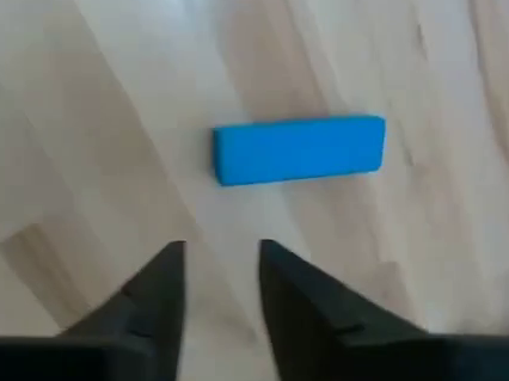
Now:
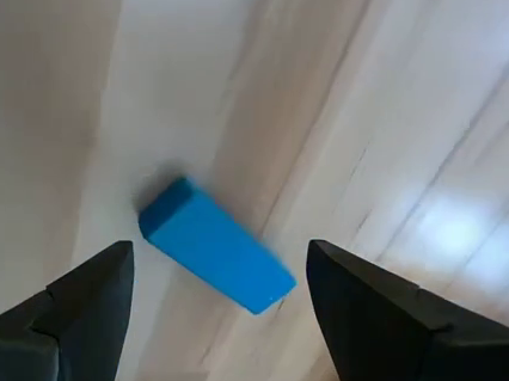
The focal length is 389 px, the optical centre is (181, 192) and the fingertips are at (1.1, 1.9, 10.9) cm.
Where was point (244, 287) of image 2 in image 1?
[340, 159]
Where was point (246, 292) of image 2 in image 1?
[347, 161]
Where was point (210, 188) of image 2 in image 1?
[252, 116]
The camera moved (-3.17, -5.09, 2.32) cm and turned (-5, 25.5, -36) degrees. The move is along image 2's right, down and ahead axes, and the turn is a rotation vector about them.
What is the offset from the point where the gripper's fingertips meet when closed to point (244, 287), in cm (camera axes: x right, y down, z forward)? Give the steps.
Same point in image 1: (340, 159)
Lens distortion: small
With the camera's turn undone = (340, 159) rotated by (5, -25.5, 36) degrees = (169, 172)
Disparity in y = 172 − 287 = -115 px
Pixels from centre = 172 − 192 = -20 px
Depth = (focal length × move down − pixels from centre × move ahead) ÷ disparity = (389 × (-5.09) − (-20) × 2.32) ÷ (-115) = (-1980.01 − (-46.4)) ÷ (-115) = -1933.61 ÷ (-115) = 16.8 cm
Right of the camera = (x − centre x) × depth ÷ focal length = (244 − 181) × 16.8 ÷ 389 = 2.7 cm
Down from the camera = (y − centre y) × depth ÷ focal length = (287 − 192) × 16.8 ÷ 389 = 4.1 cm
From the fingertips = (right, down, depth) − fingertips = (2.7, 4.1, 16.8) − (1.1, 1.9, 10.9) = (1.6, 2.2, 5.9) cm
Between the fingers? no
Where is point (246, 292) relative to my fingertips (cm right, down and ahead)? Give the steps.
Same point in image 1: (347, 161)
Lens distortion: small
With the camera's turn undone = (347, 161) rotated by (5, -25.5, 36) degrees = (173, 177)
Disparity in y = 177 − 292 = -115 px
Pixels from centre = 177 − 192 = -15 px
Depth = (focal length × move down − pixels from centre × move ahead) ÷ disparity = (389 × (-5.09) − (-15) × 2.32) ÷ (-115) = (-1980.01 − (-34.8)) ÷ (-115) = -1945.21 ÷ (-115) = 16.9 cm
Right of the camera = (x − centre x) × depth ÷ focal length = (246 − 181) × 16.9 ÷ 389 = 2.8 cm
Down from the camera = (y − centre y) × depth ÷ focal length = (292 − 192) × 16.9 ÷ 389 = 4.3 cm
From the fingertips = (right, down, depth) − fingertips = (2.8, 4.3, 16.9) − (1.1, 1.9, 10.9) = (1.7, 2.4, 6.0) cm
Between the fingers? no
